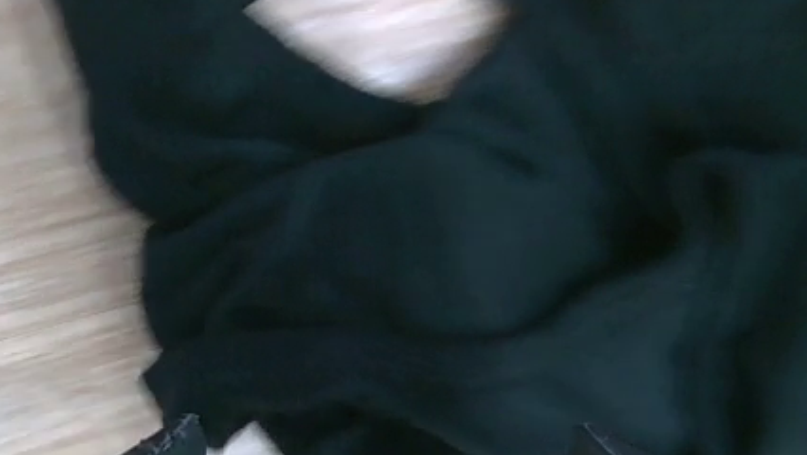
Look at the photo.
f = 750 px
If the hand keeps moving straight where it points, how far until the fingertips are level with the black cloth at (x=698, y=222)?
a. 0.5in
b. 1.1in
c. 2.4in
c.

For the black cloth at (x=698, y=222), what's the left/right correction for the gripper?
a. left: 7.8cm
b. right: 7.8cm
b.

